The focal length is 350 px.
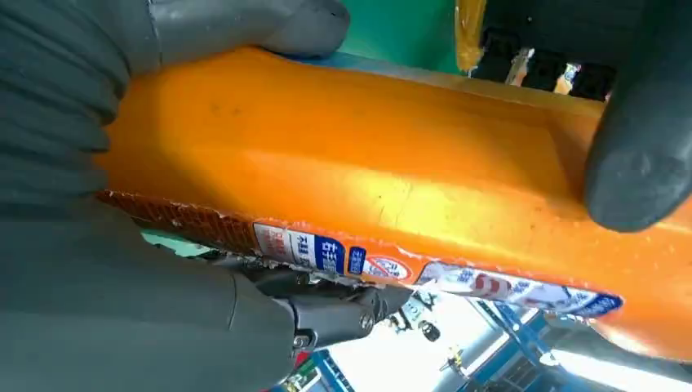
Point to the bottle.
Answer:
(367,171)

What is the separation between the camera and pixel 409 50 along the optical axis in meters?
0.44
